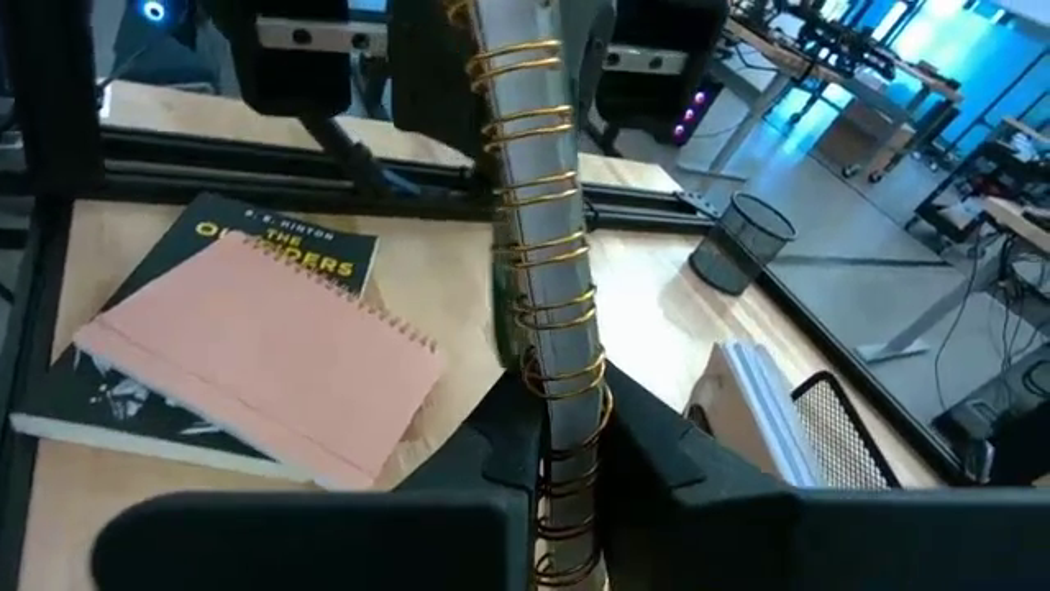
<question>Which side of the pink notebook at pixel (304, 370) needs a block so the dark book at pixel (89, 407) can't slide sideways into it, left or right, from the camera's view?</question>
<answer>left</answer>
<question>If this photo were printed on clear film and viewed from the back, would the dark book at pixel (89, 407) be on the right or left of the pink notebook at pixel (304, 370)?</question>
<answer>right</answer>
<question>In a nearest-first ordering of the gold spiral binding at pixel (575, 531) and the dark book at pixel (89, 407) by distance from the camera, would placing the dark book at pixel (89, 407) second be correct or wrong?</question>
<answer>correct</answer>
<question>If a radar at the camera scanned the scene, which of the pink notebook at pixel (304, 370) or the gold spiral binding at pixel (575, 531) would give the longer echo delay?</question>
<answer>the pink notebook</answer>
